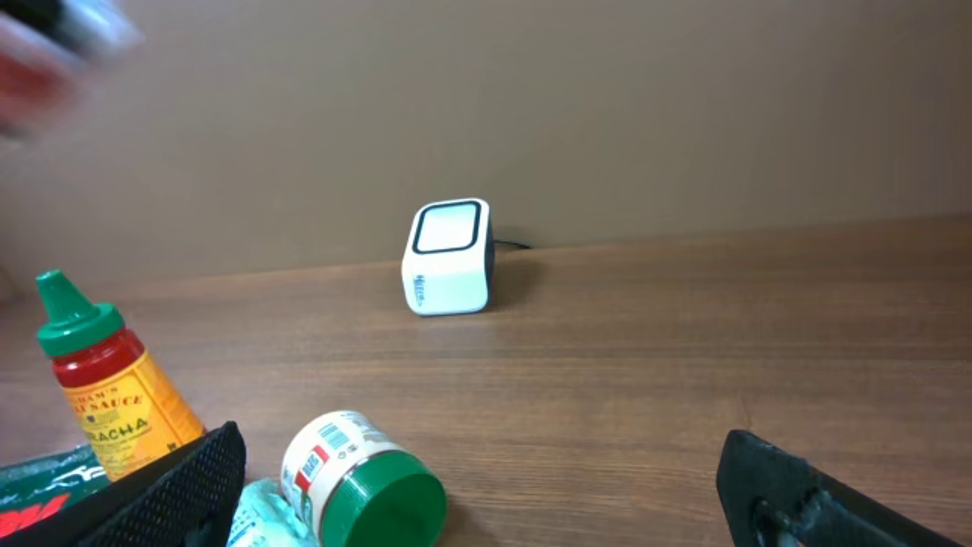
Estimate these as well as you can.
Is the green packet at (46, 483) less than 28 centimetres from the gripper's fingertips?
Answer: no
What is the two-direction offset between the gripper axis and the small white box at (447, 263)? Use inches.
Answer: 1.5 inches left, then 5.1 inches down
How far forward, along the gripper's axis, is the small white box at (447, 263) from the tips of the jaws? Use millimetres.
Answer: 386 millimetres
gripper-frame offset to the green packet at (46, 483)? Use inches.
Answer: 12.7 inches left, then 8.7 inches down, then 7.4 inches forward
